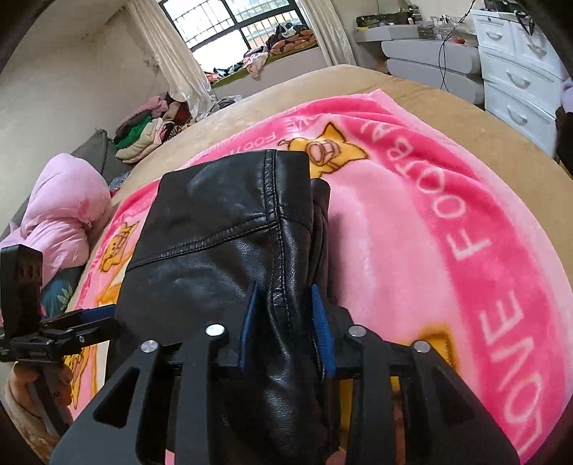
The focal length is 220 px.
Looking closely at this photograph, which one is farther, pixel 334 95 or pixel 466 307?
pixel 334 95

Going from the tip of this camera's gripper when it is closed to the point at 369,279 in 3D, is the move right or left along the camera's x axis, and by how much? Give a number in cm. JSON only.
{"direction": "right", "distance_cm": 6.8}

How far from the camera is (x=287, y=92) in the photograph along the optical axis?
906 millimetres

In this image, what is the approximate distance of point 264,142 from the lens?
1.594 ft

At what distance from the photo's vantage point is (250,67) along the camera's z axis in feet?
6.627

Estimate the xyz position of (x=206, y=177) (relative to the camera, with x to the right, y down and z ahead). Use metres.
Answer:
(-0.069, -0.051, 0.181)

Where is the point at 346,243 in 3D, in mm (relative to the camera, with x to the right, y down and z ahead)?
(58, 8, 203)

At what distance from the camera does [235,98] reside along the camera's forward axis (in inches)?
82.25

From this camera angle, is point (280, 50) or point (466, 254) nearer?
point (466, 254)

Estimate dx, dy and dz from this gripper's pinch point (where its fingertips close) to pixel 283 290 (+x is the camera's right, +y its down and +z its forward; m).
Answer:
(-0.002, -0.009, -0.020)

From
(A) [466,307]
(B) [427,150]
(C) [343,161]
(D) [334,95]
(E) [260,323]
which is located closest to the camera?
(E) [260,323]

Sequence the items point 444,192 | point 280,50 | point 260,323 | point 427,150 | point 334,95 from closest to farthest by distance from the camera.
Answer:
point 260,323 < point 444,192 < point 427,150 < point 334,95 < point 280,50

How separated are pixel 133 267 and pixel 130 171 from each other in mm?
1988

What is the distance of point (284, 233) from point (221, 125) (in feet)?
3.364

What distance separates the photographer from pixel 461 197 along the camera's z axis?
0.174m

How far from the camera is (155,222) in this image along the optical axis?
7.65 inches

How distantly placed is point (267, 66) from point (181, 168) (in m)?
2.233

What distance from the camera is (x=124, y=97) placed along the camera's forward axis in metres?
1.885

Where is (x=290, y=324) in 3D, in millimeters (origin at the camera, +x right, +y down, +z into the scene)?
(3, 43, 99)

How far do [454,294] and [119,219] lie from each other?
3.044 feet

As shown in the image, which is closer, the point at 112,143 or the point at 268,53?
the point at 112,143

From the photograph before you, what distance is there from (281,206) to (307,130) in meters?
0.365

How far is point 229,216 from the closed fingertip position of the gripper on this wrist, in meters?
0.067

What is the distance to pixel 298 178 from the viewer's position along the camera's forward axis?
0.510 ft

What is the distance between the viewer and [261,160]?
0.539 feet

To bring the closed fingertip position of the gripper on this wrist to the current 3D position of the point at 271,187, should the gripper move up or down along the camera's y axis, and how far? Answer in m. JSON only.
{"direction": "up", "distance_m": 0.069}

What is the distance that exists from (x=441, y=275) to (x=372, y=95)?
18.03 inches
